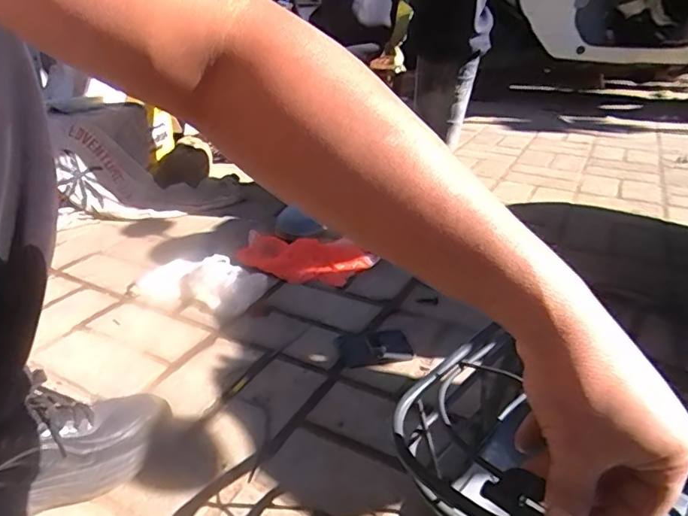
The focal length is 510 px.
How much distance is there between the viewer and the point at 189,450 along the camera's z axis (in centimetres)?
56.3

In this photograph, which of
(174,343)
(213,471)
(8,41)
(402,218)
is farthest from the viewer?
(174,343)

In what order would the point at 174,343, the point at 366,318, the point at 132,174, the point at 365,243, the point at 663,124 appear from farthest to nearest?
the point at 663,124, the point at 132,174, the point at 366,318, the point at 174,343, the point at 365,243

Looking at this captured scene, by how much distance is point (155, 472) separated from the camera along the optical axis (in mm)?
526

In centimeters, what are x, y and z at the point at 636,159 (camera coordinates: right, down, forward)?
(89.8, -30.6, 165.4)

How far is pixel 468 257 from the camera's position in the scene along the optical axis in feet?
0.850

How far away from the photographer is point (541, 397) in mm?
273

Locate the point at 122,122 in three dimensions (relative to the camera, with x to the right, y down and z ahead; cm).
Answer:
(-54.3, -33.1, 121.9)

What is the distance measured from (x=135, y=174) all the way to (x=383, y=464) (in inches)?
36.32

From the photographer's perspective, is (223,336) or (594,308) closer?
(594,308)

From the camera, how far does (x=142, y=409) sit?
1.782ft

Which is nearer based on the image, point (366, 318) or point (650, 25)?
point (366, 318)

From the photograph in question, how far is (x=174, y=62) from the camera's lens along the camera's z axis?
24.4 cm

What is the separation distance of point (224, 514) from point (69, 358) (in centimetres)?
37.0

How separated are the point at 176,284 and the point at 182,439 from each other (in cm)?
36.0

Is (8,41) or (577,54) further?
(577,54)

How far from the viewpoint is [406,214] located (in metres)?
0.261

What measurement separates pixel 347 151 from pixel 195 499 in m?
0.412

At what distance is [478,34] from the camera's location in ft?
3.498

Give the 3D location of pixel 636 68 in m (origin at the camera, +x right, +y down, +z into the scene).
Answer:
(1.275, -0.829, 2.348)

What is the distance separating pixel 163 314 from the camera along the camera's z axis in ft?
2.661

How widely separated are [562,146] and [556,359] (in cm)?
168.2

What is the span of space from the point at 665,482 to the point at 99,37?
33.5 cm
